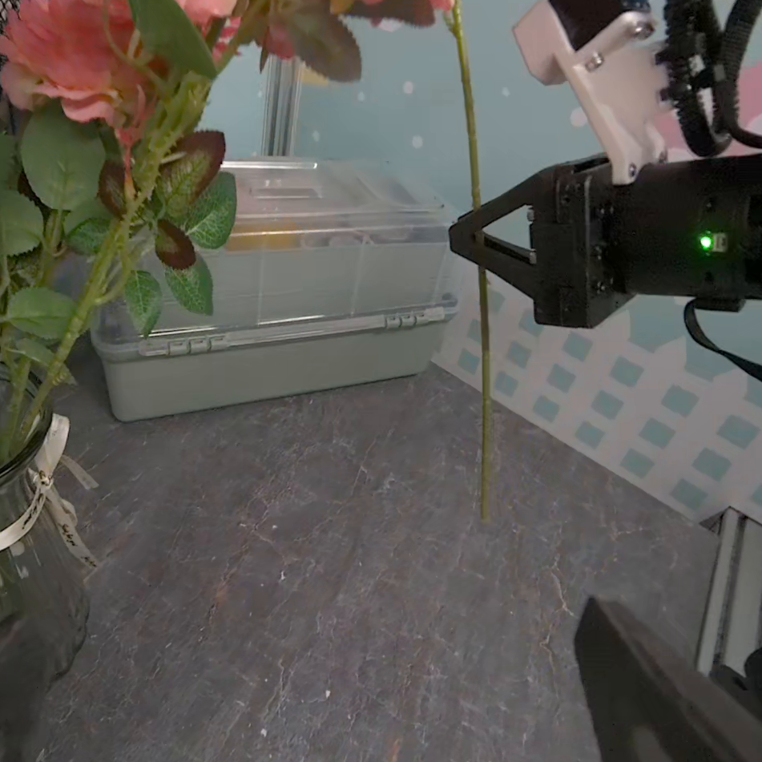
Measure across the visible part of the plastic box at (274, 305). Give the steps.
Physical size ≈ 25.6 cm
Edges: (251, 161), (289, 394)
Size in pixels = √((289 − 251)² + (394 − 161)²) = 236 px
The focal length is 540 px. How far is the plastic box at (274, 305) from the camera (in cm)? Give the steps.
Depth = focal length × physical size / size in pixels = 540 × 25.6 / 236 = 58.6 cm
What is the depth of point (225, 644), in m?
0.419
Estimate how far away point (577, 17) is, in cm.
24.4
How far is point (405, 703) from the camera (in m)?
0.405
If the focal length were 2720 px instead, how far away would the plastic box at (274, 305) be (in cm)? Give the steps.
Depth = focal length × physical size / size in pixels = 2720 × 25.6 / 236 = 295.1 cm
